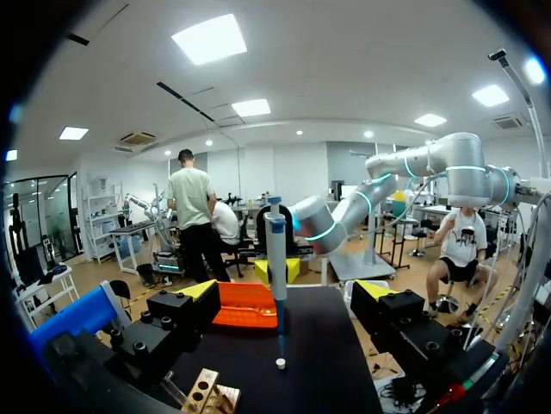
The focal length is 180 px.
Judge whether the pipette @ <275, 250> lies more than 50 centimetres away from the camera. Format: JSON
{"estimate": false}
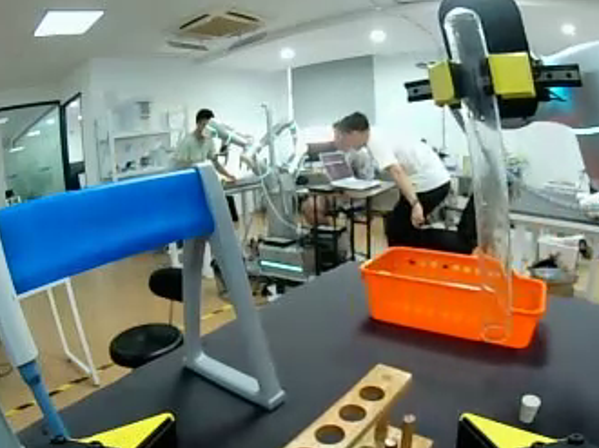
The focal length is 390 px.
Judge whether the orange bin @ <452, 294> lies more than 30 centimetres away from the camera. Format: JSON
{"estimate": true}
